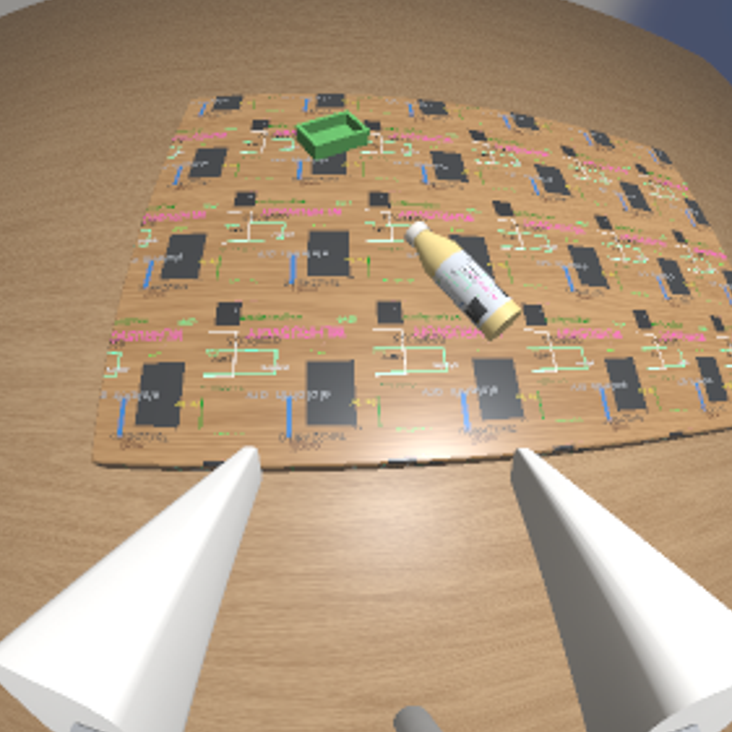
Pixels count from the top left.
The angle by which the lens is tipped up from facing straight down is 25 degrees.
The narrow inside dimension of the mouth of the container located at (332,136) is 0.050 m.
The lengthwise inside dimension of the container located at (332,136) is 0.077 m.
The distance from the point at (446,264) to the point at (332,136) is 0.301 m.
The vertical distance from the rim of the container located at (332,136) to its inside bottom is 0.022 m.
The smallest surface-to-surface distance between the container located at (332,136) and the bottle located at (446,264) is 0.193 m.
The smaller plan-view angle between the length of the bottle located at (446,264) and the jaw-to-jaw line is 51 degrees.
